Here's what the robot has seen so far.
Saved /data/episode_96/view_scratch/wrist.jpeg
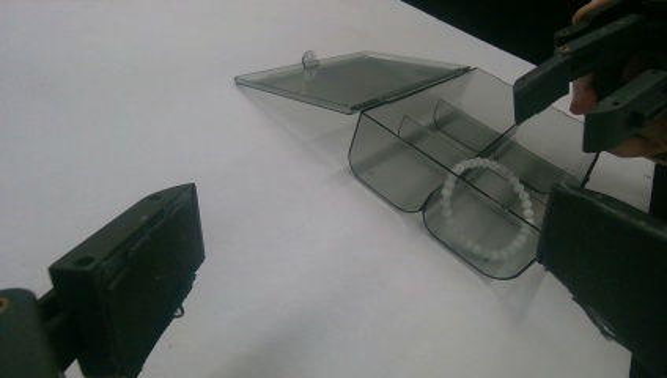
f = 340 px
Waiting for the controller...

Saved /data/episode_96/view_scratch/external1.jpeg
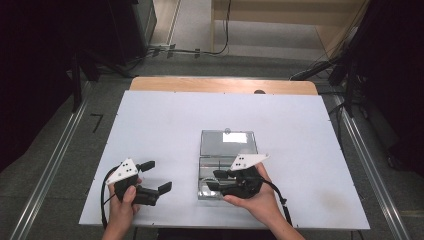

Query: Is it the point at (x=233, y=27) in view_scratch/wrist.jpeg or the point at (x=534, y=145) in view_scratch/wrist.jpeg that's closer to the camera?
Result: point at (x=534, y=145) in view_scratch/wrist.jpeg
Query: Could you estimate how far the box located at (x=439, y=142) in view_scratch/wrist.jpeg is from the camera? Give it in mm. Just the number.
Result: 289
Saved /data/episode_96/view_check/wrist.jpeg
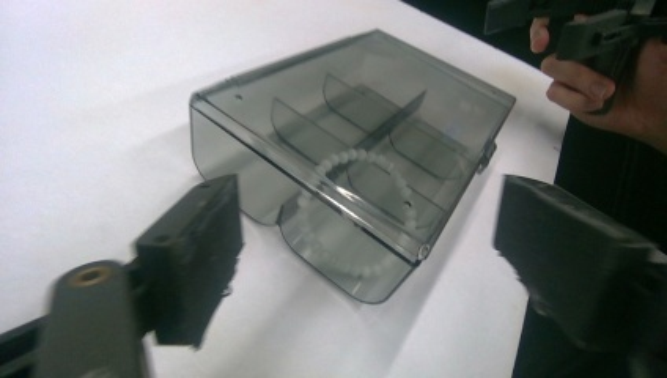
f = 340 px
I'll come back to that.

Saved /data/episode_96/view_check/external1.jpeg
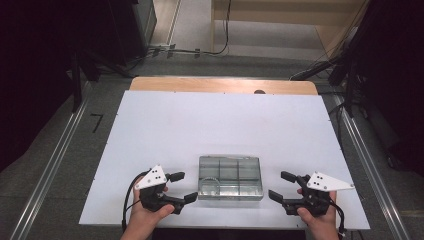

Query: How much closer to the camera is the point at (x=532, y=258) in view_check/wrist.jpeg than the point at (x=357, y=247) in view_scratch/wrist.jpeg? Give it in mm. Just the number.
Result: 101
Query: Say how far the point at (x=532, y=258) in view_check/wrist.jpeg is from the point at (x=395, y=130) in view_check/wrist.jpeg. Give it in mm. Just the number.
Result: 177
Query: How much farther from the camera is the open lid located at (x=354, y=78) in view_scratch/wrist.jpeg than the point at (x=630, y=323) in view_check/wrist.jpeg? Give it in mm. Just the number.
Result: 263
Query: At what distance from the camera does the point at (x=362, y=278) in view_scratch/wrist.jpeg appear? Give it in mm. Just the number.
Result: 172
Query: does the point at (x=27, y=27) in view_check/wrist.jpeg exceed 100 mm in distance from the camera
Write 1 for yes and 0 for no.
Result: 1
